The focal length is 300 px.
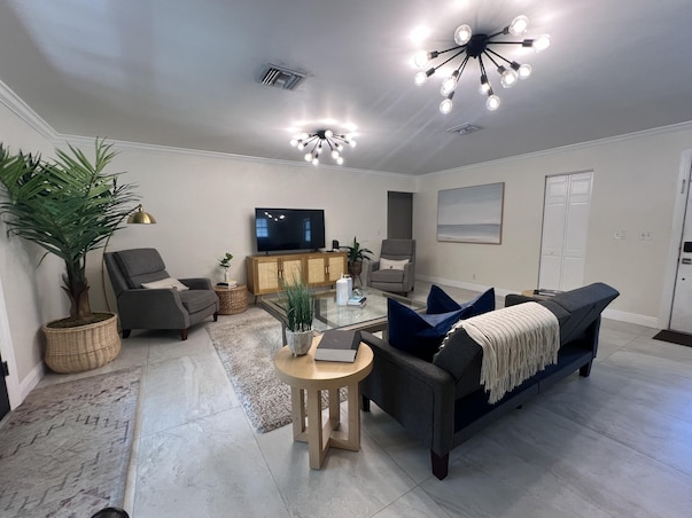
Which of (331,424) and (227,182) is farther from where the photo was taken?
(227,182)

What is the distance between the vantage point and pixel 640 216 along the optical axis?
141 inches

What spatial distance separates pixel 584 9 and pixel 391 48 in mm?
1003

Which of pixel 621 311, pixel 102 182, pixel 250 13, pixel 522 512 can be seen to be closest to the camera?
pixel 522 512

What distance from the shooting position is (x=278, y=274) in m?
4.72

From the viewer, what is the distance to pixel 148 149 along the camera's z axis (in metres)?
4.05

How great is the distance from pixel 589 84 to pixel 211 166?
444cm

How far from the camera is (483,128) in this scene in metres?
3.44

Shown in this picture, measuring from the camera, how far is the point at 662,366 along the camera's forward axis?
2558 millimetres

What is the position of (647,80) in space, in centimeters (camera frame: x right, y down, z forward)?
(231, -136, 225)

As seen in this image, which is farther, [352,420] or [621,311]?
[621,311]

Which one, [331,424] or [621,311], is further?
[621,311]

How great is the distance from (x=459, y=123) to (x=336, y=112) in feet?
4.50

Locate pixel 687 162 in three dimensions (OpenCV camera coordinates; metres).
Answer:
(3.78, -1.06, 3.23)

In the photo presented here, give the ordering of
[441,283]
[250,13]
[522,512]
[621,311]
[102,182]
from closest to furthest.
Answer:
[522,512], [250,13], [102,182], [621,311], [441,283]

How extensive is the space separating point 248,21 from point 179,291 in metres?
2.96

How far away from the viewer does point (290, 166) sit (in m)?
5.12

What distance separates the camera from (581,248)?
13.6 ft

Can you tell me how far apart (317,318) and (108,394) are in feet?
5.50

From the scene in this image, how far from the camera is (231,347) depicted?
3048 millimetres

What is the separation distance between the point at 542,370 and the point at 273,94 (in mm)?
2850

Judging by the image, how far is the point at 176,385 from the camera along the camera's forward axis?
2358 mm

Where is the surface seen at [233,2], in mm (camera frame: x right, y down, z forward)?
(-559, -1279, 1531)
